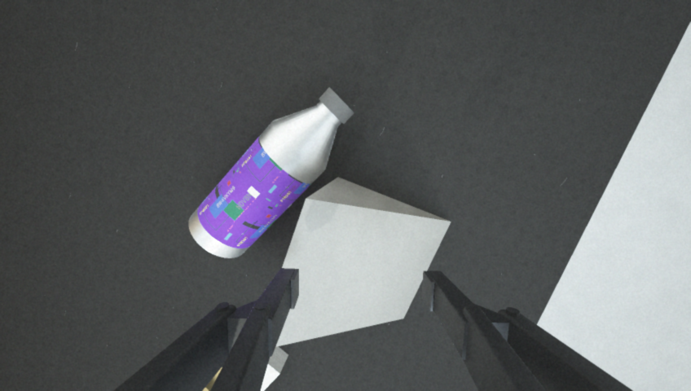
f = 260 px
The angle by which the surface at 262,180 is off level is 7 degrees.
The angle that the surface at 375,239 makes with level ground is 43 degrees.
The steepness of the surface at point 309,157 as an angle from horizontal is 44 degrees.
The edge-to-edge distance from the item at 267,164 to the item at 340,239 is 1.2 cm.
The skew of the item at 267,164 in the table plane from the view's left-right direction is 45 degrees.
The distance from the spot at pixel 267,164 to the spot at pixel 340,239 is 8.6 cm.
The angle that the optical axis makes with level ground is 77 degrees.
